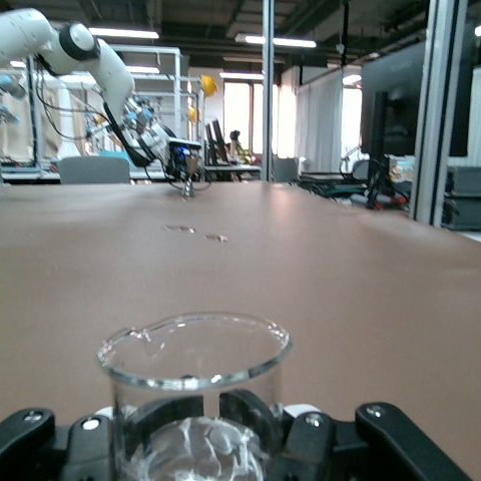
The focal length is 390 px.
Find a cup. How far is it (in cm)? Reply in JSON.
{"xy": [197, 436], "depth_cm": 10.8}
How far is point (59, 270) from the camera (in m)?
0.447
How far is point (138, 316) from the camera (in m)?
0.325
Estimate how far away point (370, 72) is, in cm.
134.0
